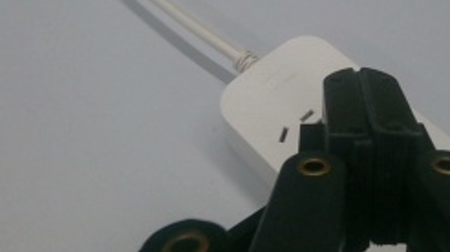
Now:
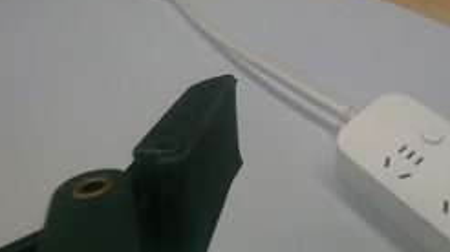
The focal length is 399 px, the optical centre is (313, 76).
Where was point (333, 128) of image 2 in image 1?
[228, 78]
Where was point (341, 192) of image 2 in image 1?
[229, 166]
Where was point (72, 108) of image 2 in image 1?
out of view
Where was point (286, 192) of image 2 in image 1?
[156, 166]
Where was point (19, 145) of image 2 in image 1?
out of view
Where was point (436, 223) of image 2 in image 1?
hidden
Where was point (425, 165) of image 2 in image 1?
hidden
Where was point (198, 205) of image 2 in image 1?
on the gripper
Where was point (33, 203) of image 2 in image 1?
out of view
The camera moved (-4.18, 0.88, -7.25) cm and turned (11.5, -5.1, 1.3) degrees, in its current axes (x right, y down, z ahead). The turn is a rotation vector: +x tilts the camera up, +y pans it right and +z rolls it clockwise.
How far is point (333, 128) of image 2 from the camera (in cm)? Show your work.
In image 1: (228, 78)
Lens distortion: small
Corrected for the turn = (228, 78) rotated by (-11.5, 5.1, -1.3) degrees = (264, 160)
Shift in x = 264 − 333 = -69 px
Pixels from centre = 264 − 313 = -49 px
Depth = (focal length × move right − pixels from centre × move ahead) / shift = (399 × (-4.18) − (-49) × (-7.25)) / (-69) = (-1667.82 − 355.25) / (-69) = -2023.07 / (-69) = 29.3 cm
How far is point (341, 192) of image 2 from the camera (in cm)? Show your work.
In image 1: (229, 166)
Lens distortion: small
Corrected for the turn = (229, 166) rotated by (-11.5, 5.1, -1.3) degrees = (264, 255)
Shift in x = 264 − 341 = -77 px
Pixels from centre = 264 − 313 = -49 px
Depth = (focal length × move right − pixels from centre × move ahead) / shift = (399 × (-4.18) − (-49) × (-7.25)) / (-77) = (-1667.82 − 355.25) / (-77) = -2023.07 / (-77) = 26.3 cm
